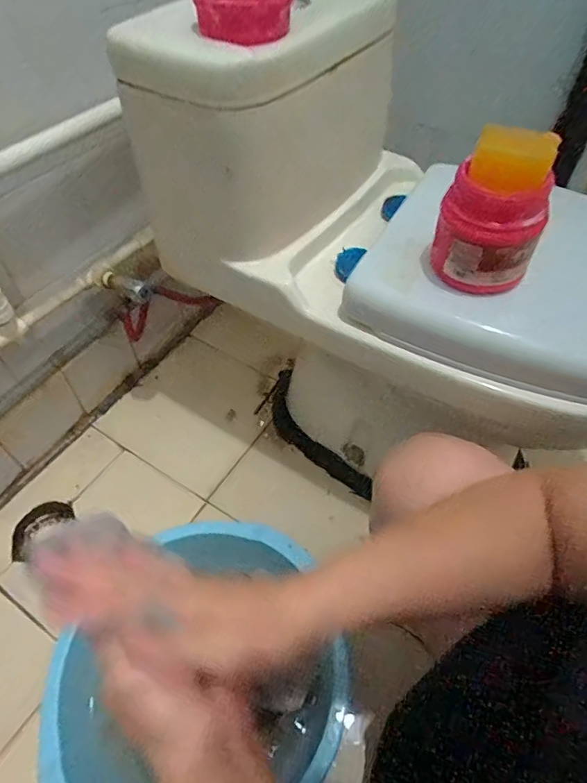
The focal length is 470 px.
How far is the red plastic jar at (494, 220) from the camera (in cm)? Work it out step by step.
Edges: (513, 127), (476, 295)
Actual size ≈ 16.8 cm
Size in pixels = √((513 − 476)² + (295 − 127)²) = 172 px
Distance from the camera = focal length × actual size / size in pixels = 470 × 16.8 / 172 = 45.9 cm
